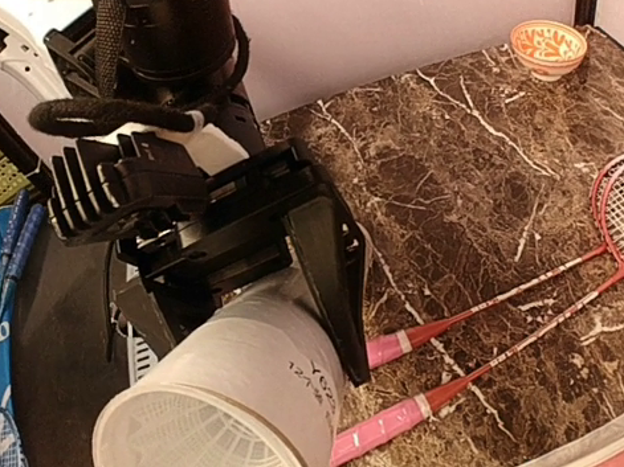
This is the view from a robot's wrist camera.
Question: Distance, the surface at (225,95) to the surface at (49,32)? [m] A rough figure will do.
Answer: Roughly 0.15 meters

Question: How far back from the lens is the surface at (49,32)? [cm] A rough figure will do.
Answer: Roughly 25 centimeters

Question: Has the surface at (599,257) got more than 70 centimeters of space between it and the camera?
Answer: No

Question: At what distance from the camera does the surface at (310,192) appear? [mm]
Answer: Roughly 174 millimeters

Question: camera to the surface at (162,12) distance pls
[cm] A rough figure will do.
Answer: Roughly 17 centimeters

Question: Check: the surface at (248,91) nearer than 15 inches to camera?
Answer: No

